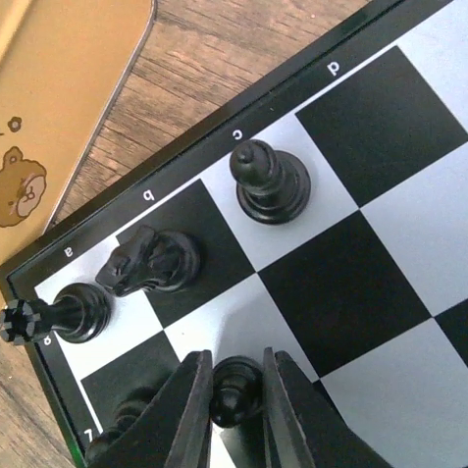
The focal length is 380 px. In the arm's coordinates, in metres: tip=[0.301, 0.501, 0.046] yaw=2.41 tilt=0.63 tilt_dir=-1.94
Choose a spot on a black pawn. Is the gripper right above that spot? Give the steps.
Black pawn: at (234, 394)
Going straight down, the gripper lands at: (236, 373)
Offset right in the picture ≈ 0.001 m
Offset up in the picture ≈ -0.003 m
Picture right, in the arm's axes = (cos(yaw), sin(yaw)) = (cos(2.41), sin(2.41)) = (-0.744, 0.668)
Picture up, in the arm's axes = (-sin(yaw), cos(yaw)) = (-0.668, -0.744)
Move = offset right × picture right + offset up × picture up = 0.001 × (-0.744, 0.668) + (-0.003) × (-0.668, -0.744) = (0.001, 0.003) m
New position = tip + move = (0.301, 0.501) + (0.001, 0.003) = (0.302, 0.504) m
Length of the move = √(0.001² + 0.003²) = 0.003 m
Lined up (within 0.02 m)? 0.003 < 0.02, so yes
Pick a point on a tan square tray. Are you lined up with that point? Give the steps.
Tan square tray: at (26, 148)
Going straight down, the gripper lands at: (236, 373)
Offset right in the picture ≈ -0.065 m
Offset up in the picture ≈ 0.064 m
Picture right, in the arm's axes = (cos(yaw), sin(yaw)) = (cos(2.41), sin(2.41)) = (-0.744, 0.668)
Picture up, in the arm's axes = (-sin(yaw), cos(yaw)) = (-0.668, -0.744)
Move = offset right × picture right + offset up × picture up = -0.065 × (-0.744, 0.668) + 0.064 × (-0.668, -0.744) = (0.006, -0.091) m
New position = tip + move = (0.301, 0.501) + (0.006, -0.091) = (0.307, 0.410) m
Length of the move = √(0.006² + (-0.091)²) = 0.091 m
Lined up (within 0.02 m)? 0.091 ≥ 0.02, so no
